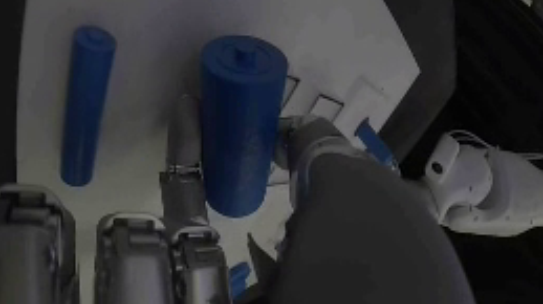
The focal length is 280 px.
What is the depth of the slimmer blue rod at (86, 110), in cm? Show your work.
Real span ≈ 4.9 cm
Edges: (79, 184), (95, 26)
Apparent span = sqrt((95 - 79)^2 + (184 - 26)^2) = 159 px
Distance = focal length * real span / apparent span = 280 * 4.9 / 159 = 8.6 cm
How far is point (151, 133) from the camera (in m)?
0.131
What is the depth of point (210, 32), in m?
0.114
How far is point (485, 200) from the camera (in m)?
0.327
